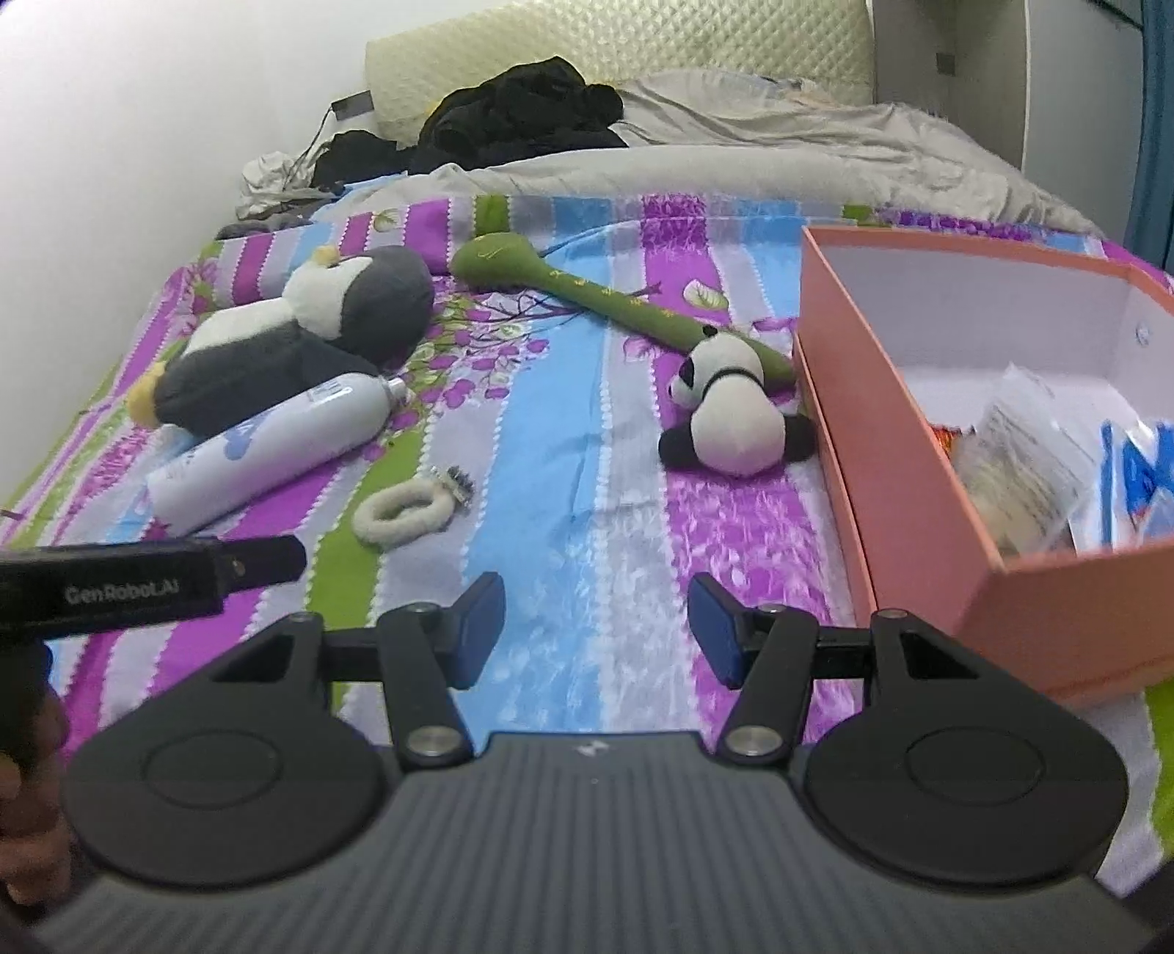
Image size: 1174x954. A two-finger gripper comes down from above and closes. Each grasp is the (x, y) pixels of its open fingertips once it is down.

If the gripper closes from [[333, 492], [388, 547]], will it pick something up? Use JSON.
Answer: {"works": false, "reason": "slips"}

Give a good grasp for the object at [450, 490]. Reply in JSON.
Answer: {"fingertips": [[395, 556], [406, 477]]}

